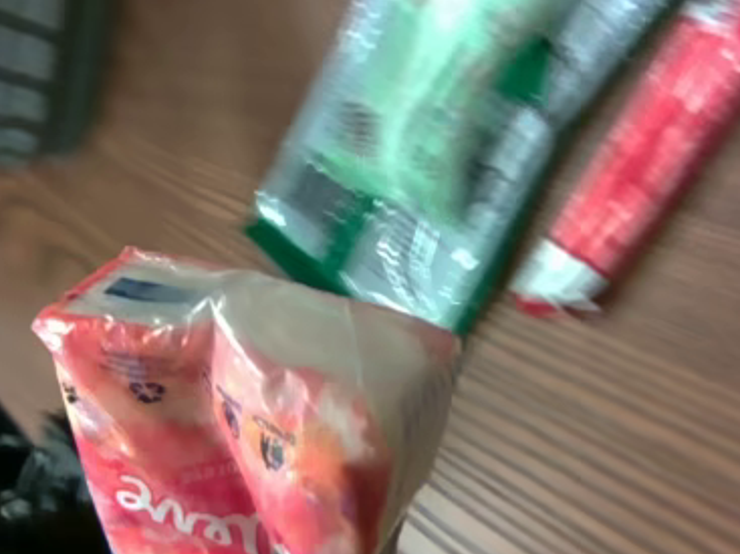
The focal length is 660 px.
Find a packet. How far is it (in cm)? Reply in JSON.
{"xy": [736, 33], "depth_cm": 20.4}
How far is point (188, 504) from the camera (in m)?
0.11
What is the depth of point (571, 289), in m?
0.23
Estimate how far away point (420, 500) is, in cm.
30.4
